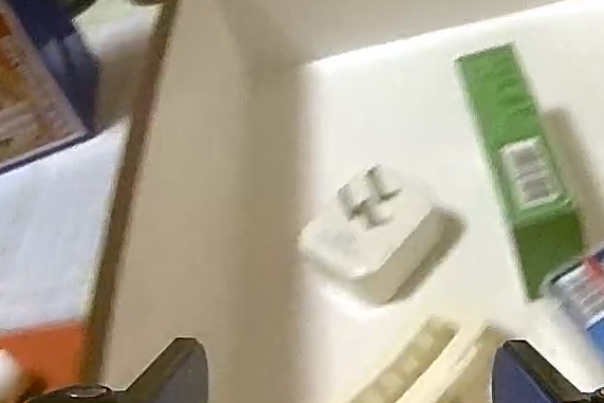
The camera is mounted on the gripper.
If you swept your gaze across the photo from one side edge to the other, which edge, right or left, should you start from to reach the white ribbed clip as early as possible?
right

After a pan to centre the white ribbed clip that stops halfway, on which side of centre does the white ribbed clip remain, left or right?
right

